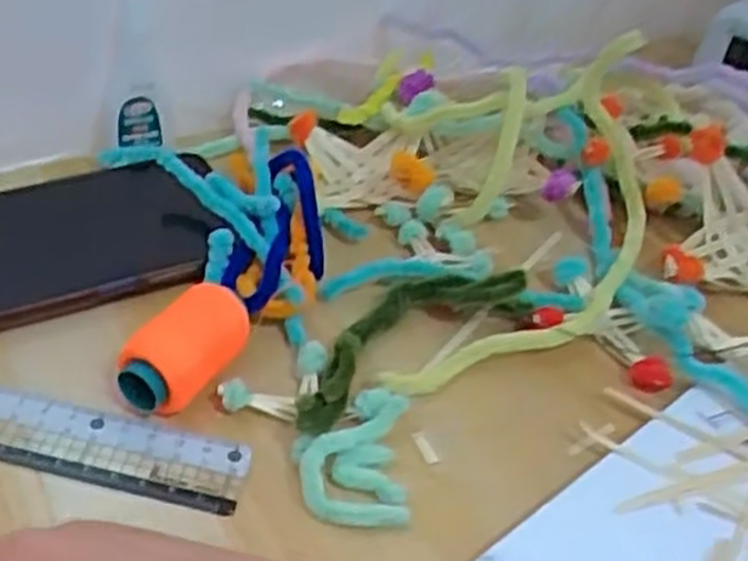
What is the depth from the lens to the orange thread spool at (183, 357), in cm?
33.5
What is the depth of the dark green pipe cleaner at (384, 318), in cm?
34.8
